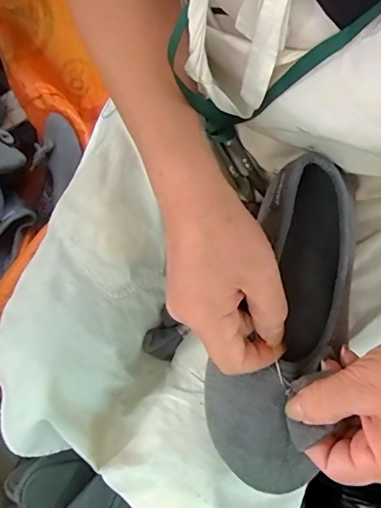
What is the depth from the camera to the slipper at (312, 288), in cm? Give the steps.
Opposite edges: (314, 153), (252, 487)
Real size across the view ≈ 23.6 cm
Apparent size = √((314 − 252)² + (487 − 153)²) = 340 px
Focal length ≈ 460 px
Depth = focal length × real size / apparent size = 460 × 23.6 / 340 = 31.9 cm
